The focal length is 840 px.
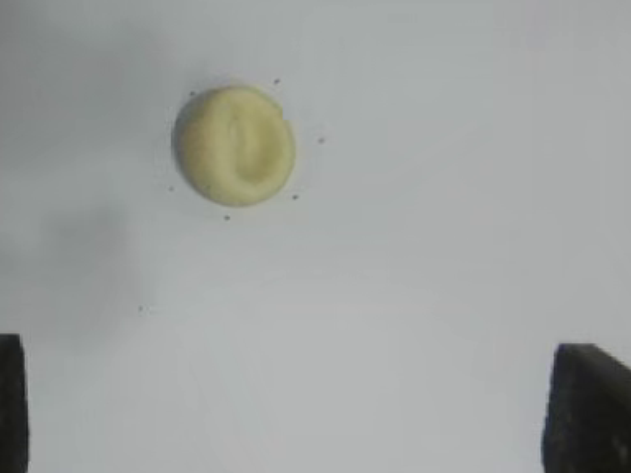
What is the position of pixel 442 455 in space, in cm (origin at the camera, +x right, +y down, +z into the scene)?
(6.1, 10.6, 42.1)

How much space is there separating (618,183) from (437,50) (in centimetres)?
12.9

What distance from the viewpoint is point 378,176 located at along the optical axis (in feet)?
1.55

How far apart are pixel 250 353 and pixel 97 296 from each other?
0.08 m

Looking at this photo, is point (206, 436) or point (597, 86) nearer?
point (206, 436)

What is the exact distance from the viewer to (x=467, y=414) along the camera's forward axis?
0.43m

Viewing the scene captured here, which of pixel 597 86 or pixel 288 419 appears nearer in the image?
pixel 288 419

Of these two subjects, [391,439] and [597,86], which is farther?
[597,86]

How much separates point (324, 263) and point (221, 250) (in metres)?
0.06

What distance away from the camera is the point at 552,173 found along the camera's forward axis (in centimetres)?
48.3

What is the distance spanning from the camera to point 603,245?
470 millimetres

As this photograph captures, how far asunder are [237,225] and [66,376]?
11.6 cm

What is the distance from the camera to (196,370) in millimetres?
425

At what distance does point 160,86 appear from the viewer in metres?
0.48

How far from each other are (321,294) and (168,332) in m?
0.08

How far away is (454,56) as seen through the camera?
19.92 inches

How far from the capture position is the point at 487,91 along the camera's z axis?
50.0 cm

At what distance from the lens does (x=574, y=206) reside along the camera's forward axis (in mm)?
477

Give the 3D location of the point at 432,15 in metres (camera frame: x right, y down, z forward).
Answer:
(0.072, -0.136, 0.515)

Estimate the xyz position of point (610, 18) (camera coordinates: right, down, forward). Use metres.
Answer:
(0.184, -0.136, 0.527)

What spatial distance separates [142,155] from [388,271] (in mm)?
150
